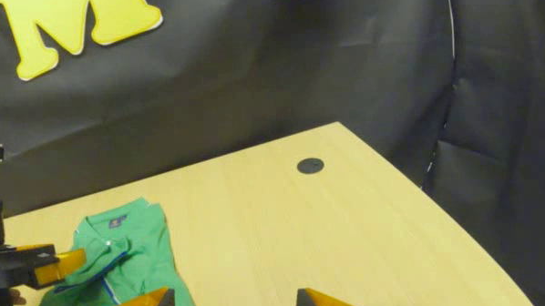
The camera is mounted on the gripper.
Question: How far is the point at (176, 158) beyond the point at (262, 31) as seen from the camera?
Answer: About 3.6 in.

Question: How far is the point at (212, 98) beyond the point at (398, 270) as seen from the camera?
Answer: About 10.8 in.

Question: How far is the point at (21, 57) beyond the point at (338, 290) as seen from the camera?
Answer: About 4.1 in.

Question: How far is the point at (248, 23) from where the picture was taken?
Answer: About 20.7 in.

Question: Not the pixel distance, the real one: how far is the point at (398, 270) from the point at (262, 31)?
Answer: About 20.7 in.

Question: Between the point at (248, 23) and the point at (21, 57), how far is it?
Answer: About 19.5 in.

